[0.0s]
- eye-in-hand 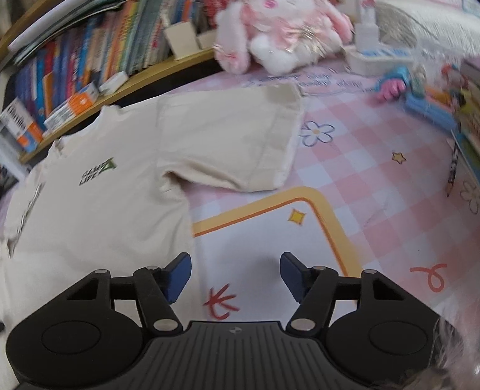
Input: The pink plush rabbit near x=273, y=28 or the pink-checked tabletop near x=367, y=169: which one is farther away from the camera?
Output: the pink plush rabbit
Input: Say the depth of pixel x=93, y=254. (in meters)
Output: 0.215 m
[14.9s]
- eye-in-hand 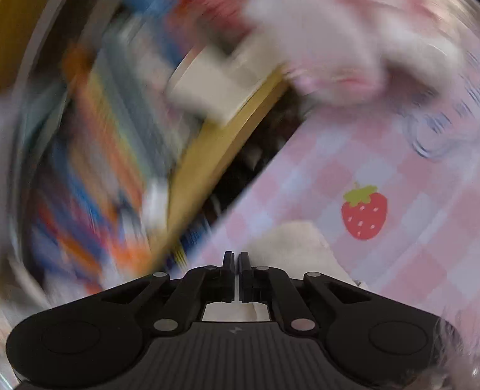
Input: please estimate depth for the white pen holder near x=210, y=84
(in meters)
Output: 0.211 m
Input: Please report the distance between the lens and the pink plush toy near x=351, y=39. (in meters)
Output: 0.108 m
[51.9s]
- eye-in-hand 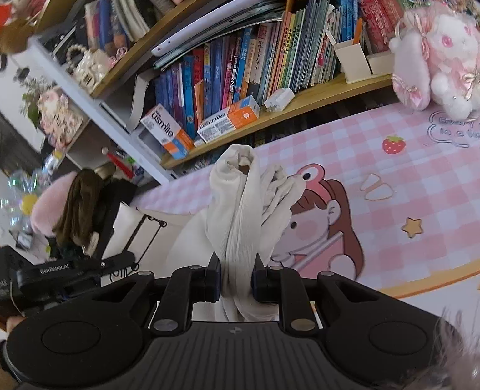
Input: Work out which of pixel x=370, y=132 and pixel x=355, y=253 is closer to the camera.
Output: pixel x=355, y=253
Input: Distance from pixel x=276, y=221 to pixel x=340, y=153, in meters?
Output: 0.252 m
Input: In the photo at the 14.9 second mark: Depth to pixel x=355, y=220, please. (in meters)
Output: 0.149 m
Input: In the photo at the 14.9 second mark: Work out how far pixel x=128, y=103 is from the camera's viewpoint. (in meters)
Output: 0.232 m
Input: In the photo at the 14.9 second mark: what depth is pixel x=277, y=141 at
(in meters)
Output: 0.227 m
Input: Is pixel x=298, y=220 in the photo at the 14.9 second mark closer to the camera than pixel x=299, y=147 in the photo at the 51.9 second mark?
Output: yes
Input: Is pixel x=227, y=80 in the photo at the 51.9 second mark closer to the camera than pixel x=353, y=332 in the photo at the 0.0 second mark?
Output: no
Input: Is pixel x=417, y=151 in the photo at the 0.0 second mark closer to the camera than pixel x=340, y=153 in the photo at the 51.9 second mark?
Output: yes
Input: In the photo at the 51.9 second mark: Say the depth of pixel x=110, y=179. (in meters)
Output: 0.778 m
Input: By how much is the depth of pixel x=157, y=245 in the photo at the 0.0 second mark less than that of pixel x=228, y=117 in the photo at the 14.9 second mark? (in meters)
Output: 0.036 m
